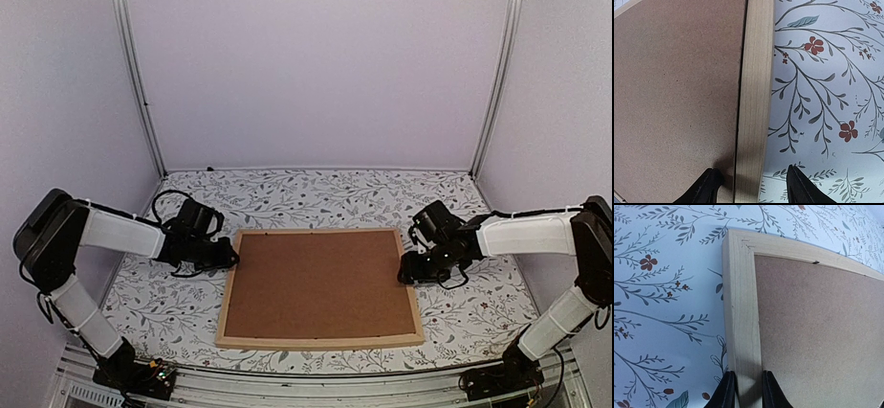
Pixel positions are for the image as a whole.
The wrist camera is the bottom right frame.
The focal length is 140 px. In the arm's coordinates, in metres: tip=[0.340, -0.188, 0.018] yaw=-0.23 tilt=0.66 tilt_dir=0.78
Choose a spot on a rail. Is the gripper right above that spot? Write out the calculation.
Rail: at (740, 310)
Where the gripper would land: (748, 377)
Gap right in the picture ~ -0.007 m
Gap up in the picture ~ 0.048 m
Picture right, in the arm's axes = (cos(yaw), sin(yaw)) = (cos(-0.23), sin(-0.23)) = (0.974, -0.228)
Picture up, in the arm's axes = (-sin(yaw), cos(yaw)) = (0.228, 0.974)
Move = gap right * picture right + gap up * picture up = -0.007 * (0.974, -0.228) + 0.048 * (0.228, 0.974) = (0.004, 0.048) m
New position = tip + move = (0.340, -0.188) + (0.004, 0.048) = (0.344, -0.140) m
Distance to move = sqrt(0.004**2 + 0.048**2) = 0.048 m
Lined up (within 0.02 m)? 0.048 >= 0.02, so no
